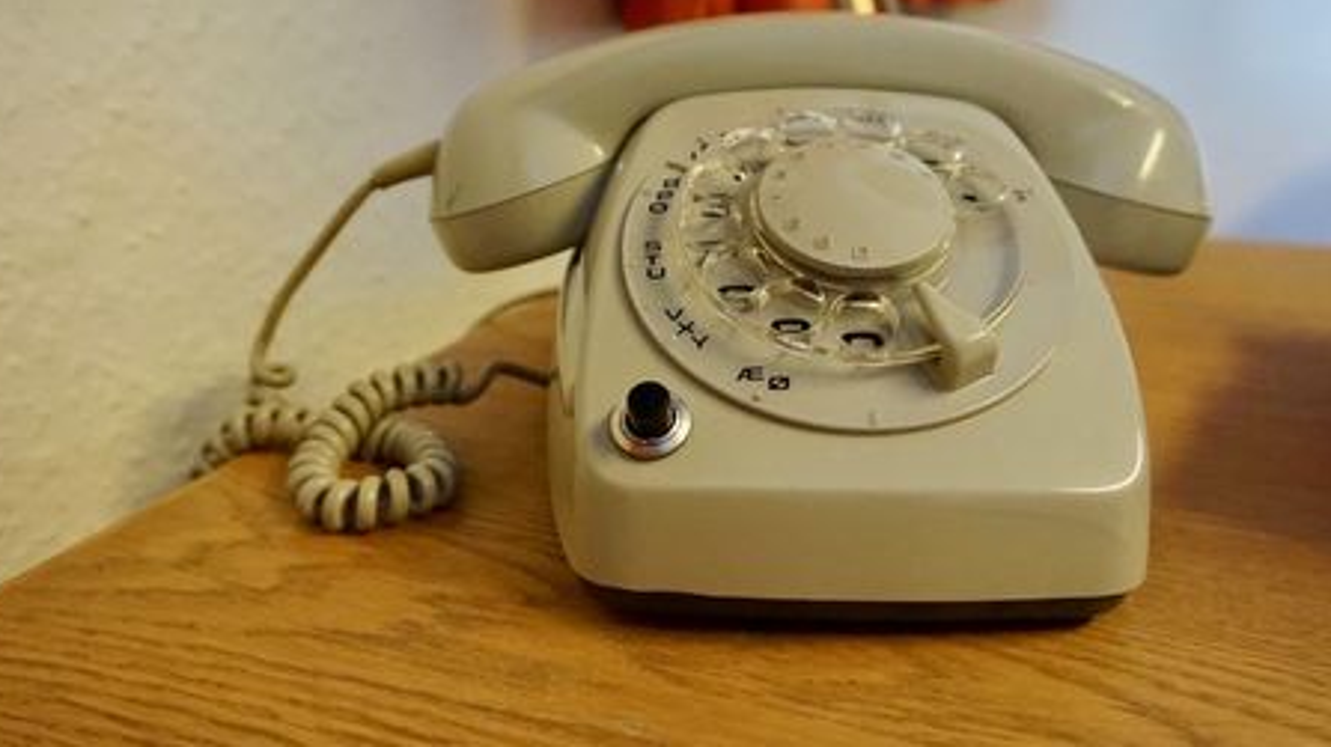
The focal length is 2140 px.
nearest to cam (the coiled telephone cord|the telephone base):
The telephone base.
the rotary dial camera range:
589 mm.
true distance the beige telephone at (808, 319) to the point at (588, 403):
66 mm.
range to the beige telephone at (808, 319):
588 mm.
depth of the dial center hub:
602 mm.
